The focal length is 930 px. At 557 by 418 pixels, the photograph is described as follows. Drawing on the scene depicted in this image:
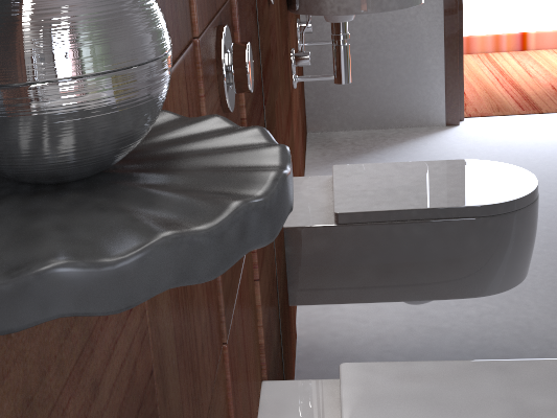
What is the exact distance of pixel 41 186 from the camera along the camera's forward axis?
0.38m

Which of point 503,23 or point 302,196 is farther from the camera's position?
point 302,196

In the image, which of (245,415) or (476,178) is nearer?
(245,415)

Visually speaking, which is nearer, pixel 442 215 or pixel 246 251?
pixel 246 251

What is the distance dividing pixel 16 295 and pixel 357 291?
133 centimetres

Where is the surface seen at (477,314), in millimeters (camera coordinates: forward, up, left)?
(1609, -178, -338)

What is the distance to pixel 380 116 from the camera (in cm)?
150

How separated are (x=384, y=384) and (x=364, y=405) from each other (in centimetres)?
6

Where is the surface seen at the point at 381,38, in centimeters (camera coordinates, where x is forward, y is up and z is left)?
(145, 27, -16)

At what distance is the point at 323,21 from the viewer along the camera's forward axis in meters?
1.45

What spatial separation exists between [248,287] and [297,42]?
457 millimetres

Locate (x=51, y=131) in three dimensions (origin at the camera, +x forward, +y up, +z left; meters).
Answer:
(0.34, 0.03, 0.08)

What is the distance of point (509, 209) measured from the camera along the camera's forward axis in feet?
5.06

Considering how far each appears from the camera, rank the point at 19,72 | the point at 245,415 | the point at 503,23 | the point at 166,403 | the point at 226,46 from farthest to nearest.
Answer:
1. the point at 503,23
2. the point at 245,415
3. the point at 226,46
4. the point at 166,403
5. the point at 19,72

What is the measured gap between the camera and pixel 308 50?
57.7 inches

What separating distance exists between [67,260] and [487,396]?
1.00 m

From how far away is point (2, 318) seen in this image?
297mm

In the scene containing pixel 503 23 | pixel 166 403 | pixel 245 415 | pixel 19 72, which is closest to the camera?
pixel 19 72

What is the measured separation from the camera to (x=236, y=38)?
117 cm

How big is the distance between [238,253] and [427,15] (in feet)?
3.85

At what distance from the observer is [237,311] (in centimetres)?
107

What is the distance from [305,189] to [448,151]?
242 millimetres

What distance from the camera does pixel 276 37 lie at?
1461 millimetres
